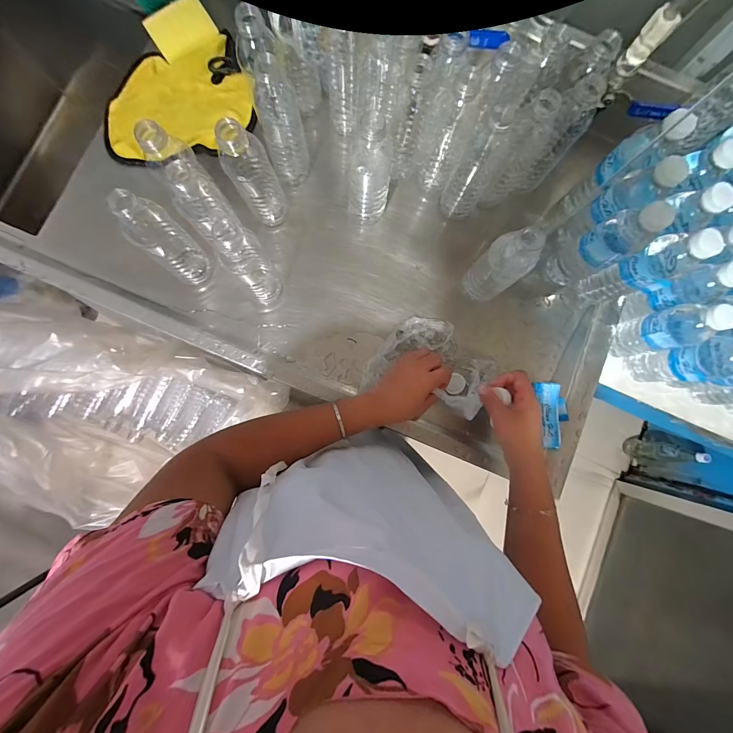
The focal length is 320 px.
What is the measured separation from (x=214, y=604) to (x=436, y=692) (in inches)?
4.85

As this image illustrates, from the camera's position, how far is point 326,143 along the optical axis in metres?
0.586

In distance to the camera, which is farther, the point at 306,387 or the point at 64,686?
the point at 306,387

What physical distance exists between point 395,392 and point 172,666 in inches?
12.45

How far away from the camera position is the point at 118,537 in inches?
8.51

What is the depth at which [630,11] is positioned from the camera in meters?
0.439

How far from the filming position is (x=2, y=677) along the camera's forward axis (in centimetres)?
13.4

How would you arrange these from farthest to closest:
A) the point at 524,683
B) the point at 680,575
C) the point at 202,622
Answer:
the point at 680,575 > the point at 524,683 > the point at 202,622

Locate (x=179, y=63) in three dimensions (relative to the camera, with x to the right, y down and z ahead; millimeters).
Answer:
(-308, -499, 527)

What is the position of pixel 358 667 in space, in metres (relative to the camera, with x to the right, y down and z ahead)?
(-0.004, 0.151, 0.160)

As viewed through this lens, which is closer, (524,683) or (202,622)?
(202,622)

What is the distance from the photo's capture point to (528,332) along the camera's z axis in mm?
518

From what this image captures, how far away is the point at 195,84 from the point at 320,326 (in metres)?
0.454

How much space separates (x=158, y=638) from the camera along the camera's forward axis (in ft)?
0.492

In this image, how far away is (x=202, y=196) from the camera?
0.415m

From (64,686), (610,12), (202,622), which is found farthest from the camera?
(610,12)

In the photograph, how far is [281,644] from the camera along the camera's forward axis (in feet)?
0.527

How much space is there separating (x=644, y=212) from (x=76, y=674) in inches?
22.69

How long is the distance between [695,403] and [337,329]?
24.40 inches

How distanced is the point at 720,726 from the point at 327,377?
2244 mm

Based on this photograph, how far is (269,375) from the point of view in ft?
1.609

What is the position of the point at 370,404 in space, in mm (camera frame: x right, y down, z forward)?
(5, 49, 411)

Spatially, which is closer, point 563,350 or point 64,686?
point 64,686
